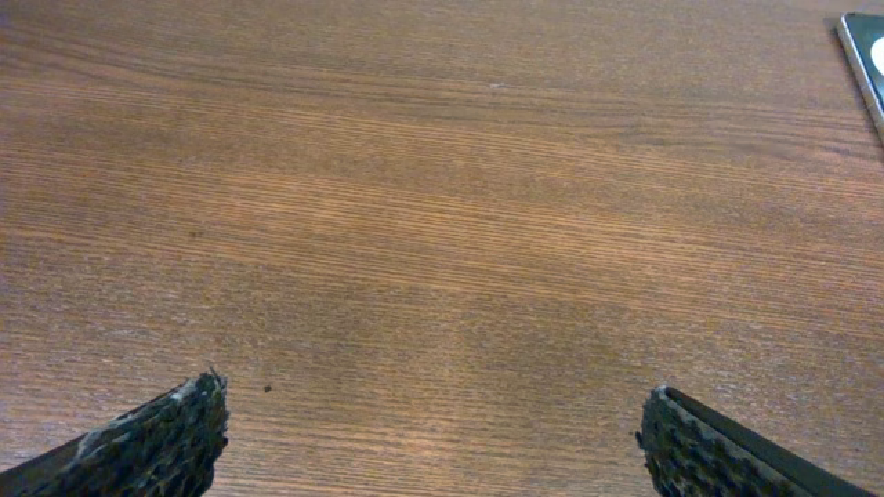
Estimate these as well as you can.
offset from gripper axis to the phone at (861, 26): 27.9 centimetres right, then 7.4 centimetres up.
fingers to the phone at (861, 26) forward along the approach axis: 26.2 centimetres.
